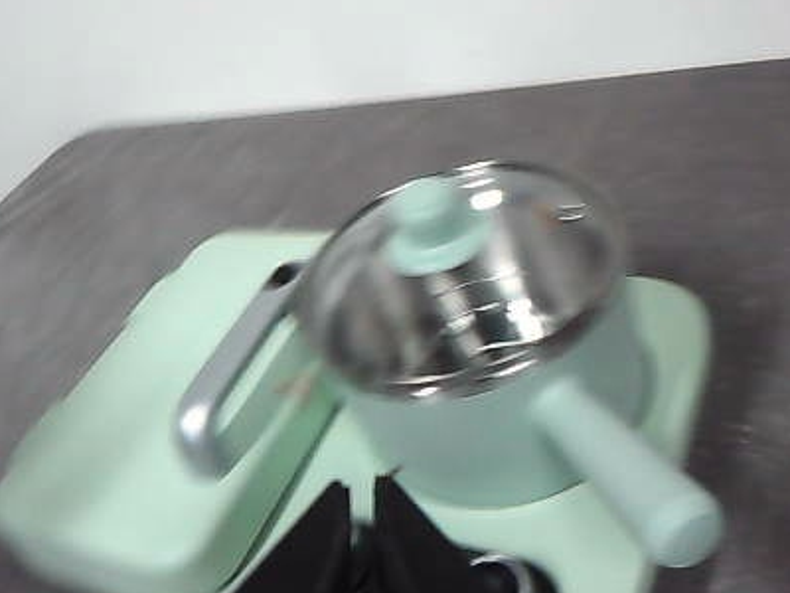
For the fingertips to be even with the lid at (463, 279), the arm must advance 11 inches.
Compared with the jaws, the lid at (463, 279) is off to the right.
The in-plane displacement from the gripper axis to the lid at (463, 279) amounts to 2 inches to the right and 3 inches down.
